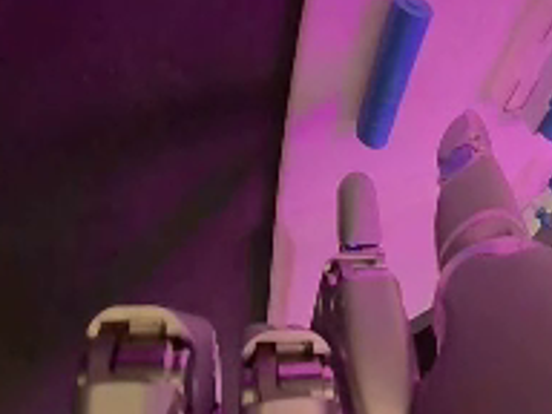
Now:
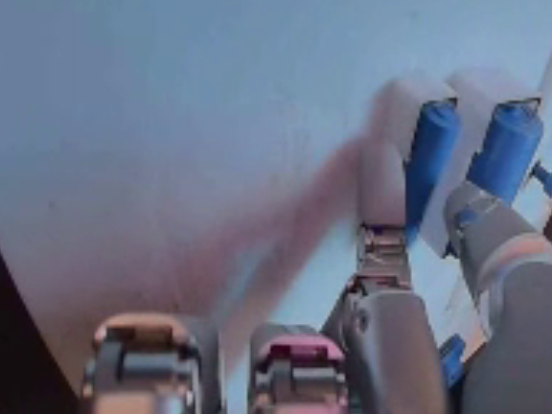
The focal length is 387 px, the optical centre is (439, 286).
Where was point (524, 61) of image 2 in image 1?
out of view
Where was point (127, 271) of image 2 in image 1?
[366, 28]
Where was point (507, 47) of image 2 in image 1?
out of view
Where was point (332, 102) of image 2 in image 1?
out of view
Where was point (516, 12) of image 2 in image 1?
out of view
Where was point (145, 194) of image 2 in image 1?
out of view
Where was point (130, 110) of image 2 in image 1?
out of view
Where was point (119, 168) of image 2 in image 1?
out of view
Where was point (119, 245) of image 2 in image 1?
[371, 5]
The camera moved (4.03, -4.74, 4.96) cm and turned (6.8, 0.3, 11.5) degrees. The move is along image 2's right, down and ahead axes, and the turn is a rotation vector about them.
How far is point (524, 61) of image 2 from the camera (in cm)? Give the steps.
Same point in image 1: out of view, so can't triangulate
Estimated depth ~ 17.0 cm
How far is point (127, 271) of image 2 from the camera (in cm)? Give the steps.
Same point in image 1: (366, 28)
Lens distortion: too large to triangulate
Estimated depth ~ 7.9 cm
